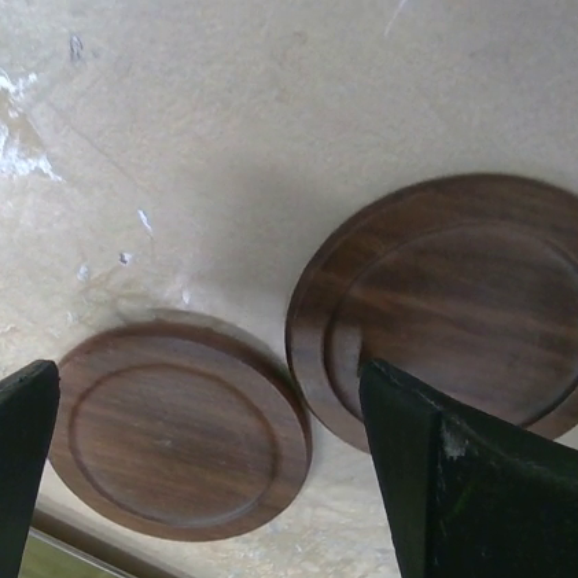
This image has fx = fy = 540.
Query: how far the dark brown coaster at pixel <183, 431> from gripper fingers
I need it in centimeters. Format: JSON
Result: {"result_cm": 3.5}
